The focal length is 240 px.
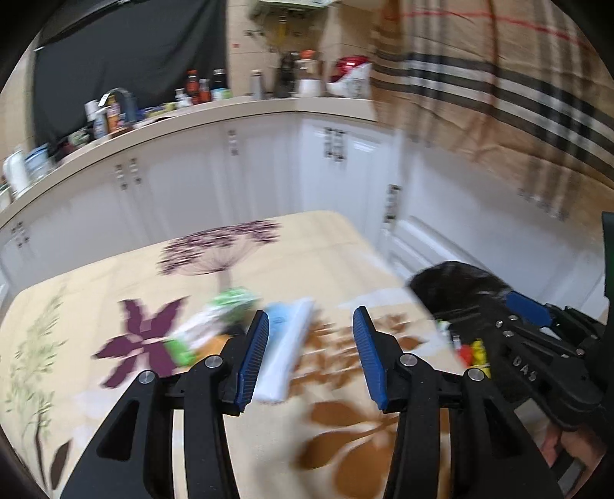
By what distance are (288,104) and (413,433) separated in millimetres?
1086

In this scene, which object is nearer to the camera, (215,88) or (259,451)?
(259,451)

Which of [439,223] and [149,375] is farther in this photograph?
[439,223]

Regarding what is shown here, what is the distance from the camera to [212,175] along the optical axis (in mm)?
917

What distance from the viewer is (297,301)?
21.9cm

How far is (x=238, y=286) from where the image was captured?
0.773 feet

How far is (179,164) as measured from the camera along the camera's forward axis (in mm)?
813

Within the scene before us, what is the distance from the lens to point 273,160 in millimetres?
1012

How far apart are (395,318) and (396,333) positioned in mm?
16

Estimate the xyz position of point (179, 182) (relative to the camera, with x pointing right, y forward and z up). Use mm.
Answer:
(-559, 854, 321)

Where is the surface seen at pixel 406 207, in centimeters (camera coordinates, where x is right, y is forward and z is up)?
(26.1, 58.9, 13.4)

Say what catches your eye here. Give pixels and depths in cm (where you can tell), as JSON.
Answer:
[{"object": "table", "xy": [114, 276], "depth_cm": 24.4}, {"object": "counter", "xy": [211, 113], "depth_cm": 73.9}, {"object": "bin", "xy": [457, 280], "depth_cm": 36.6}, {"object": "checked tan cloth", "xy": [499, 88]}]

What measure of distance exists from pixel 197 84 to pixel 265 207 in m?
0.955

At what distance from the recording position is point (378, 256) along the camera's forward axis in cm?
26.6

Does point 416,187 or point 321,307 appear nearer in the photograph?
point 321,307

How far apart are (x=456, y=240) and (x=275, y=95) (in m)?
1.296

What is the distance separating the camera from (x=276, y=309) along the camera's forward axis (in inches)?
8.08

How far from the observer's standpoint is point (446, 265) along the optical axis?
36.1 centimetres
